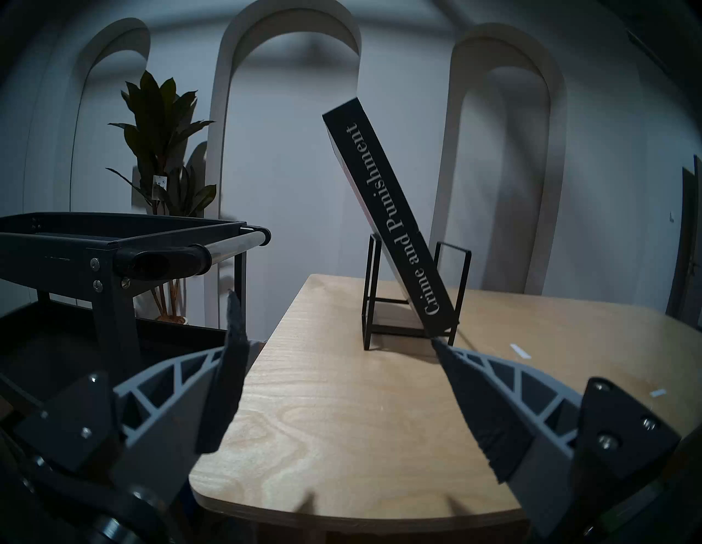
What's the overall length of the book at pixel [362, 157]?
~26.6 cm
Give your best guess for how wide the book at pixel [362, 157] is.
~4.4 cm
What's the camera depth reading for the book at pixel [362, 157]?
~26.1 cm
